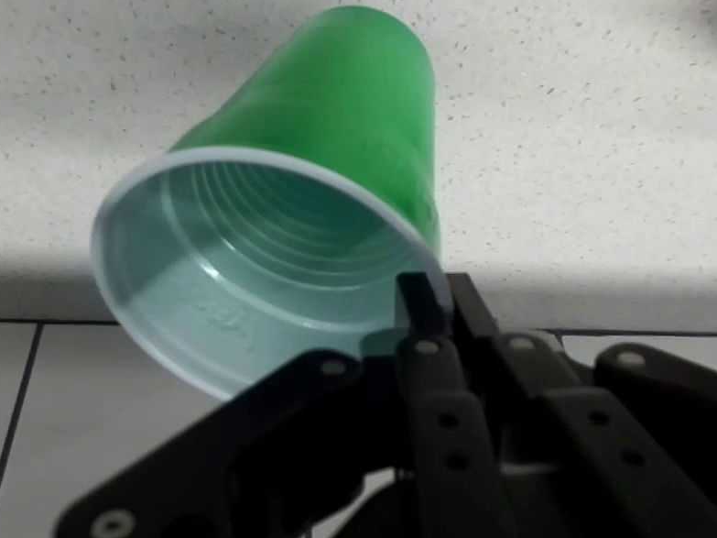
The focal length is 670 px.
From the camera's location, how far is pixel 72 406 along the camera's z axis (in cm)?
48.7

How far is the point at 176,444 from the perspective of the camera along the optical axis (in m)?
0.101

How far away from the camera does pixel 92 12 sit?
0.307 meters

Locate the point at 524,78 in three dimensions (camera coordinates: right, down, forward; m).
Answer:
(0.084, -0.097, 0.347)

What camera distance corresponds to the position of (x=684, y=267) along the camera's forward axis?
0.482m

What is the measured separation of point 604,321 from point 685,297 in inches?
2.31

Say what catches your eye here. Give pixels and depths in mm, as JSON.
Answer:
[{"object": "green cup", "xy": [290, 200], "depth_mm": 204}]

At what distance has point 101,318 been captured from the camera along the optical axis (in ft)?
1.709

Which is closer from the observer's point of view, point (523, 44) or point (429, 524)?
point (429, 524)

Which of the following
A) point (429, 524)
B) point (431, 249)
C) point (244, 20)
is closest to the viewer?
point (429, 524)

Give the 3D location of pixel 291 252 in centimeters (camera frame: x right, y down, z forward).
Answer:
(-2.0, -0.5, 20.0)

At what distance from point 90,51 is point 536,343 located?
11.11 inches

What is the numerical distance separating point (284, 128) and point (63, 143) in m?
0.288

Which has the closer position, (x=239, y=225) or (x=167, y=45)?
(x=239, y=225)

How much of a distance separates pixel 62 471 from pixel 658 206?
0.432 meters

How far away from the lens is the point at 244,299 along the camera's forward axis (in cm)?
18.9

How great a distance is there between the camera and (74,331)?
1.715ft

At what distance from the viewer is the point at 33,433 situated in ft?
1.543
